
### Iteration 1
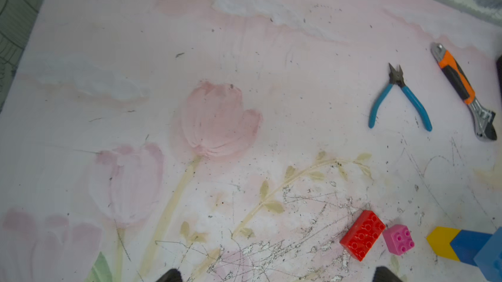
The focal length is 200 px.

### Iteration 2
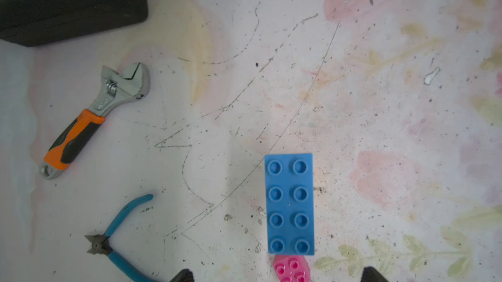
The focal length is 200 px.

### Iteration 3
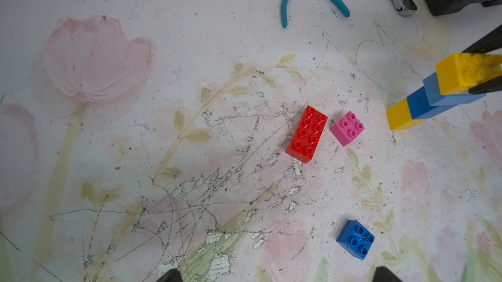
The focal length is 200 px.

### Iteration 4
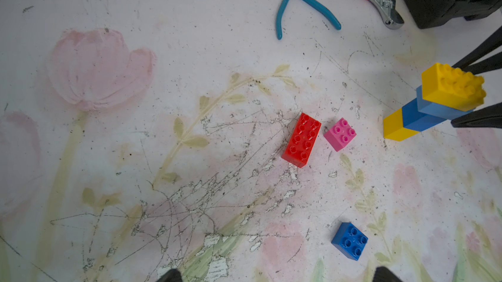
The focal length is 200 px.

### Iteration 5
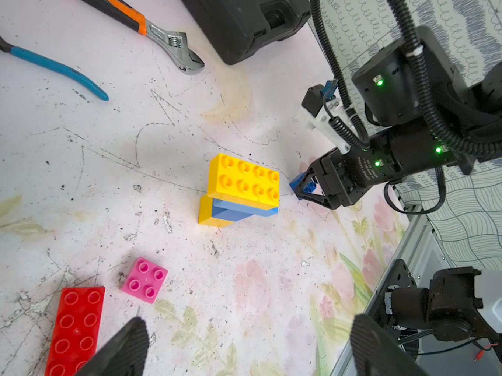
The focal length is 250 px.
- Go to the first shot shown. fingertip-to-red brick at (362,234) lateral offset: Right by 12.0 centimetres
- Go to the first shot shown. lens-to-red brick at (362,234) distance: 28.3 centimetres
